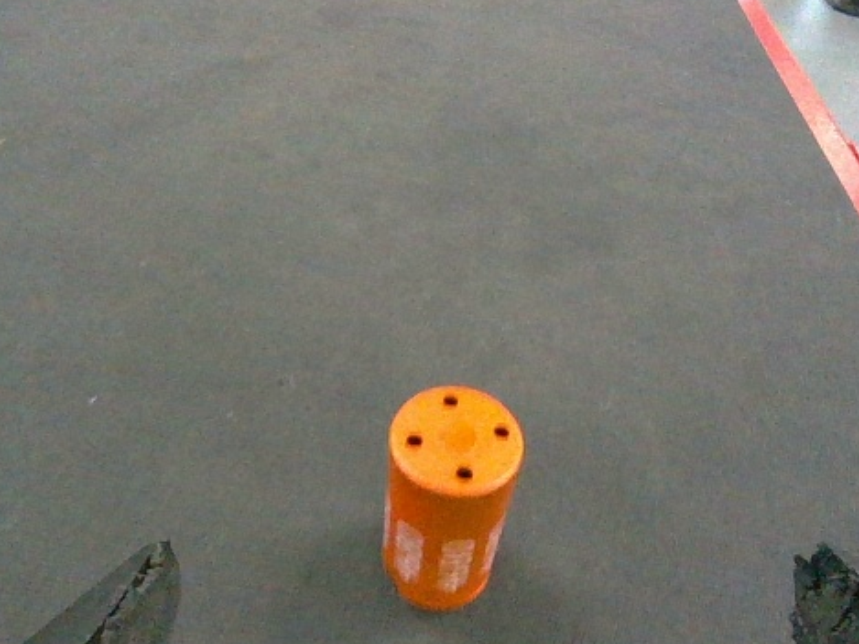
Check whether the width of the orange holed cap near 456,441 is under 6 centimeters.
yes
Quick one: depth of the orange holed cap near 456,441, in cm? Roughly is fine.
about 22 centimeters
